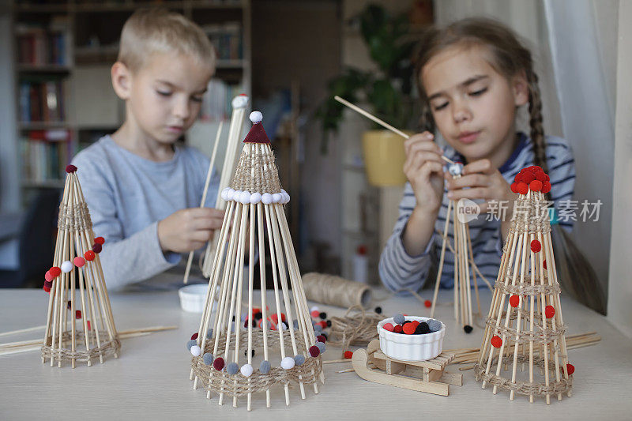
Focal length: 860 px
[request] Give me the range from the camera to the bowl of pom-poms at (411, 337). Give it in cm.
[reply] around 98 centimeters
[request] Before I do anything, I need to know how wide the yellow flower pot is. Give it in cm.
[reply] around 16 centimeters
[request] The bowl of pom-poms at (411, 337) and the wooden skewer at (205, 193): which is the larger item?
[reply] the wooden skewer
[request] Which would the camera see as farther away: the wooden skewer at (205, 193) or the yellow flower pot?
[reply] the yellow flower pot
